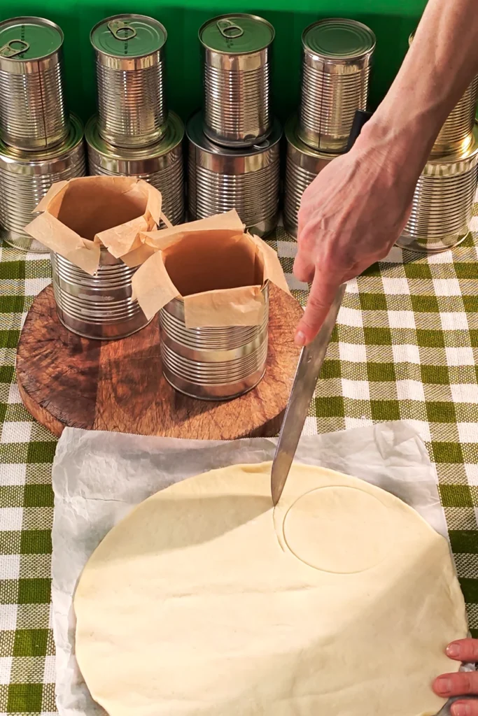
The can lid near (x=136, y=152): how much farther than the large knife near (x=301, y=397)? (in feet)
0.7
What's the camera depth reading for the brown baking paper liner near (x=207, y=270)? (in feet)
4.1
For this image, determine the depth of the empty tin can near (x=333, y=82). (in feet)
4.5
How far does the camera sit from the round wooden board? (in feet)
4.2
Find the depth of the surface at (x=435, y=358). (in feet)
4.5
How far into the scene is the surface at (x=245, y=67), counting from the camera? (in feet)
4.4
